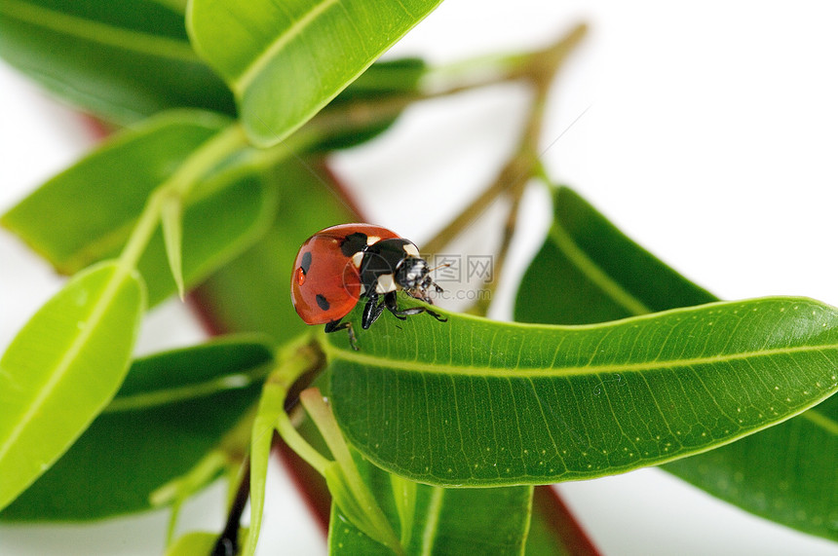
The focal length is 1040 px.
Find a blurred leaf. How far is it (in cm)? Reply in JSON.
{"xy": [596, 273], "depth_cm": 5.7}
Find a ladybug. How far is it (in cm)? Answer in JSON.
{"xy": [358, 277], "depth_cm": 4.7}
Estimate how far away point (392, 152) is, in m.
0.09
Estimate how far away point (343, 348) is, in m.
0.05
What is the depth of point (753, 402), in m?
0.04
